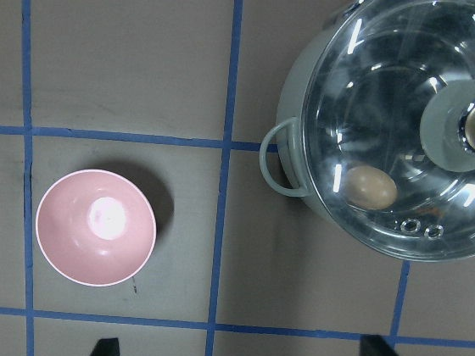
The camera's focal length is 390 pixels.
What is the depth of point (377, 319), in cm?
50.9
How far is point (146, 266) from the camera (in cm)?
50.0
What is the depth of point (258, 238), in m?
0.491
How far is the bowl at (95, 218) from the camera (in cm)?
44.0
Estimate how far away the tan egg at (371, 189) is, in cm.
38.3
